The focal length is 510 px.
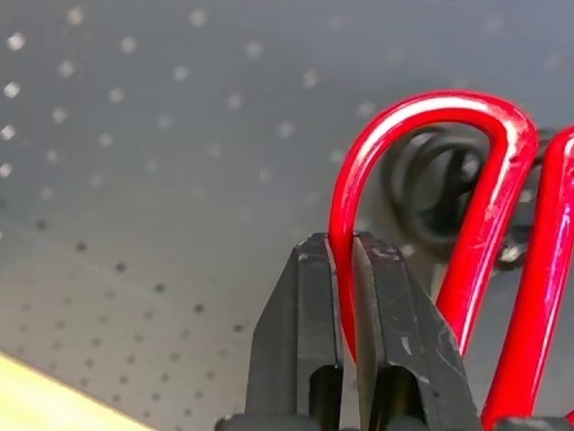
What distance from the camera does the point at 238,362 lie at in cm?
29.3

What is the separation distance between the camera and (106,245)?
0.883 feet

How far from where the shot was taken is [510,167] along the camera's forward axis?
108mm

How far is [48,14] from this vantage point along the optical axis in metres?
0.209

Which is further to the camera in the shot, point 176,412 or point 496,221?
point 176,412

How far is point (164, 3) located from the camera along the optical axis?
194 mm

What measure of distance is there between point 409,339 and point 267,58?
14.3cm

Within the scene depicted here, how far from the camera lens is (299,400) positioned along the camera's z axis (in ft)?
0.229

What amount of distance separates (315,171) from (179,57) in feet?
0.235

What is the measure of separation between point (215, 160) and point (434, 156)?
9.9 centimetres

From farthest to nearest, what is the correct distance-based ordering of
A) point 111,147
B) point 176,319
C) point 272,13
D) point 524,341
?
point 176,319
point 111,147
point 272,13
point 524,341

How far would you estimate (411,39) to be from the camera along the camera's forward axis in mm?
178

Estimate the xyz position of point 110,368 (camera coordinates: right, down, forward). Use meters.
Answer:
(-0.115, 0.099, 0.328)

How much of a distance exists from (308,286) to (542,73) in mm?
130

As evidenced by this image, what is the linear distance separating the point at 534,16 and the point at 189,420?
0.998ft

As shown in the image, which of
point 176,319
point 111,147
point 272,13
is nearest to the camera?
point 272,13

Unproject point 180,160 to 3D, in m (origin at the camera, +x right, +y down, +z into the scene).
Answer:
(-0.048, -0.025, 0.229)

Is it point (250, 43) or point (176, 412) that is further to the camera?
point (176, 412)

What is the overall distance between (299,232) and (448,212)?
0.257 ft

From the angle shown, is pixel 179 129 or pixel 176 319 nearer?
pixel 179 129

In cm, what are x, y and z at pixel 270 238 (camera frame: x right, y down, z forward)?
(-0.8, 1.1, 24.0)

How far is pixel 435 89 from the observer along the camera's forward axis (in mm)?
184

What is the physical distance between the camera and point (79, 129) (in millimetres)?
235
